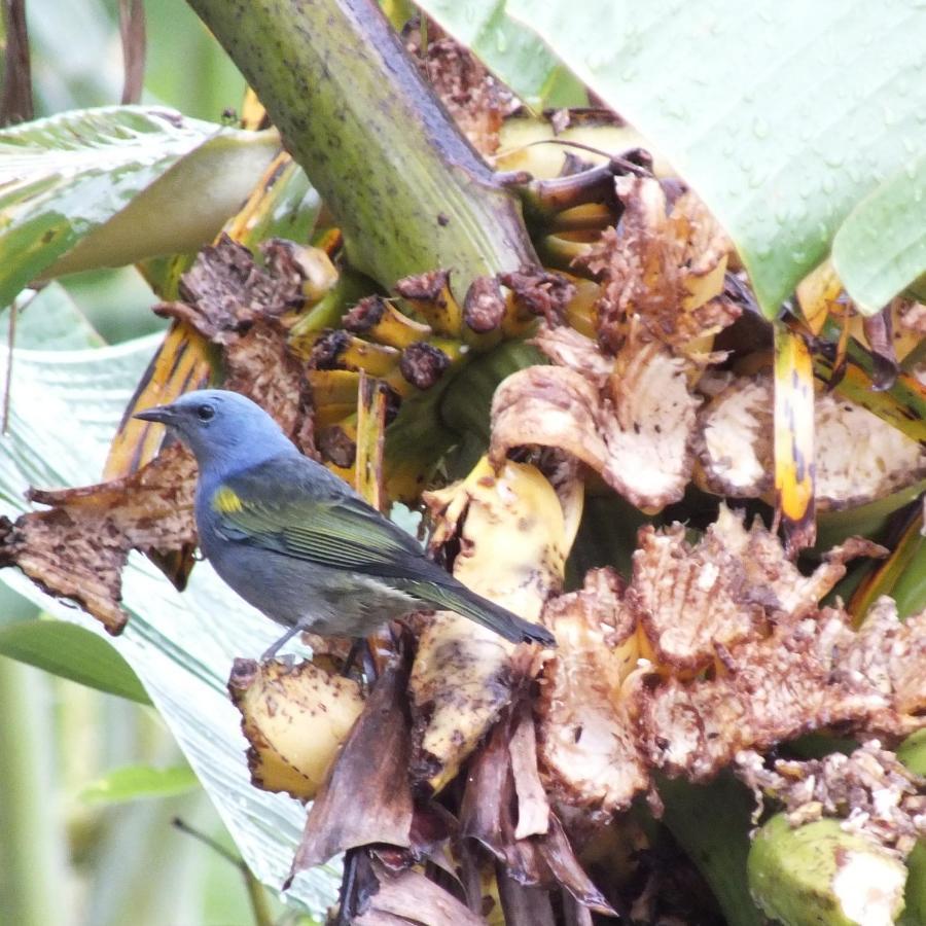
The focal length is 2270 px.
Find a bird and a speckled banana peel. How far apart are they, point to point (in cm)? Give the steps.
Bird: at (307, 531), depth: about 88.2 cm
Speckled banana peel: at (499, 572), depth: about 64.6 cm
Difference in the image plane: about 7.1 cm
Depth difference = 88.2 - 64.6 = 23.6 cm
Total distance = sqrt(difference in the image plane^2 + depth difference^2) = sqrt(7.1^2 + 23.6^2) = 24.6 cm
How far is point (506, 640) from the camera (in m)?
0.627
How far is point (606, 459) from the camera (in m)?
0.650
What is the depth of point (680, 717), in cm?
61.1
